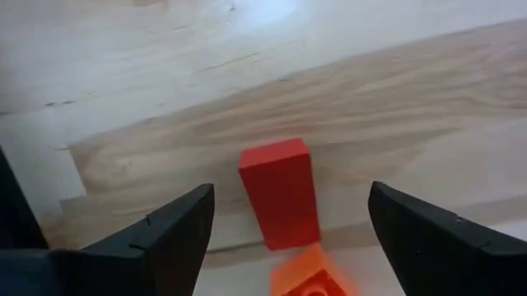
> How far are you from the red block at (280,201)? Measure from the fingertips. (Unit: m)
0.021
